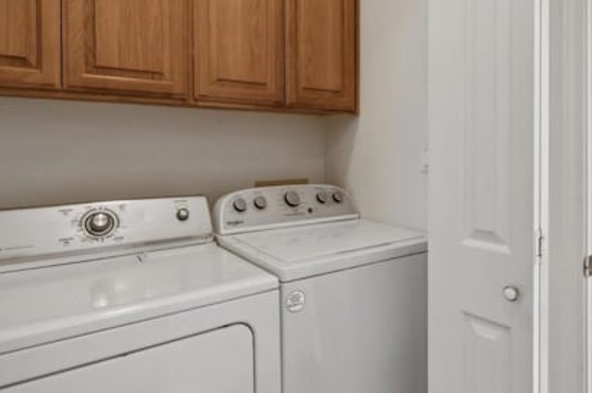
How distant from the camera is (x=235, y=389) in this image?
110 centimetres

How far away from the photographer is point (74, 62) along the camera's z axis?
131cm

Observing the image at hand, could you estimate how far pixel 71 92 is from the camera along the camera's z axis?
1.34m

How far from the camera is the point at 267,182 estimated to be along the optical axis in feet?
6.65

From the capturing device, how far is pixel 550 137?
1.05 metres

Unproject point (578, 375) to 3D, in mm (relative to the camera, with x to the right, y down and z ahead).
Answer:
(765, 480, 1063)

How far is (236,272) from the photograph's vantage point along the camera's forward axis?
1.19 metres

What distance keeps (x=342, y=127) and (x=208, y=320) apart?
1276mm

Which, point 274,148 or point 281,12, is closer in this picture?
point 281,12

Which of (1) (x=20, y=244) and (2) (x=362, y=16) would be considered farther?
(2) (x=362, y=16)

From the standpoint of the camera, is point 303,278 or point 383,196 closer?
point 303,278

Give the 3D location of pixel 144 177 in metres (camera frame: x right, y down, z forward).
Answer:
(-0.62, -0.09, 1.77)

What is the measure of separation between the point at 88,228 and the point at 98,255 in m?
0.10

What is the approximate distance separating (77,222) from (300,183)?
104 centimetres

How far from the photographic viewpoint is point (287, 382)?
118 centimetres

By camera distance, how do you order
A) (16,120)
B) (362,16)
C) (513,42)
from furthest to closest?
(362,16) > (16,120) > (513,42)

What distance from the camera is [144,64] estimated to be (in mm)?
1411

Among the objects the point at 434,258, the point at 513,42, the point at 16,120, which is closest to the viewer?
the point at 513,42

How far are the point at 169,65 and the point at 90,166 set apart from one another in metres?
0.54

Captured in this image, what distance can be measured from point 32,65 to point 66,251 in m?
0.57

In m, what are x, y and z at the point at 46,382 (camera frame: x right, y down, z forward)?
(-0.49, 0.36, 0.91)

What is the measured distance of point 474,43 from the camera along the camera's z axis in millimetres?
998

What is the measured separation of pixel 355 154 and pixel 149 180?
0.93 m
